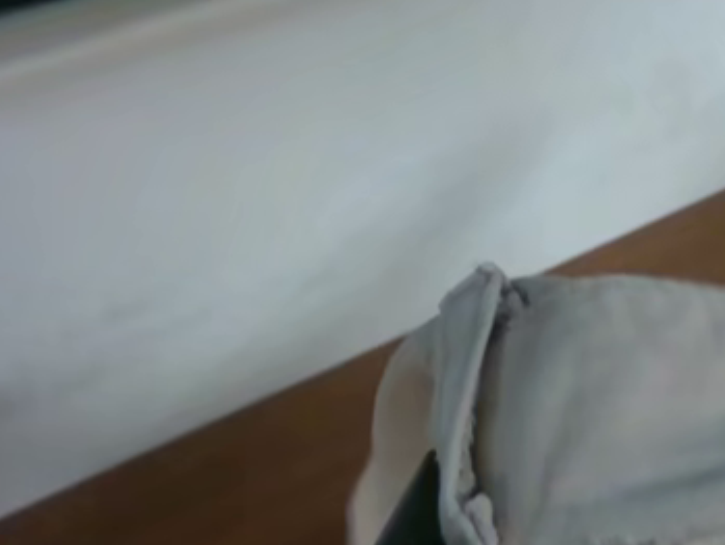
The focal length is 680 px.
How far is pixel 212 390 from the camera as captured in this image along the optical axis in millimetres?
658

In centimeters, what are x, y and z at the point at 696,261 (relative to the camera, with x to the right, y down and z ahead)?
(36.0, -1.2, 67.9)

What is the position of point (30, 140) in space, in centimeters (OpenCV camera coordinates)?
(-20.4, -8.3, 45.9)

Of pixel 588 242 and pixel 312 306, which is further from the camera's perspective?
pixel 588 242

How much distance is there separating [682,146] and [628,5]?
0.199m

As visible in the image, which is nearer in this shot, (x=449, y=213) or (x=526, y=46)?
(x=526, y=46)

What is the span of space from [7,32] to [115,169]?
100 mm

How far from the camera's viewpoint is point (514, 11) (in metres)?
0.504

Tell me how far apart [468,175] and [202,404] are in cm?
32.5

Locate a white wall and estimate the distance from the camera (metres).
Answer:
(229, 182), 0.521 metres

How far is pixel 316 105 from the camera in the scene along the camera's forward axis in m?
0.502

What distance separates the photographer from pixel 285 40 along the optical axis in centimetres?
46.6

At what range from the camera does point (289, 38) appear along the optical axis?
46.6 cm

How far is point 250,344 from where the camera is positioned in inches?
25.07

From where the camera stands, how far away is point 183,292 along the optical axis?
573 millimetres

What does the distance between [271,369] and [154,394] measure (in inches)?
3.98

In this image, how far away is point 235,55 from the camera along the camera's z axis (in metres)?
0.462

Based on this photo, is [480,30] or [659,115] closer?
[480,30]
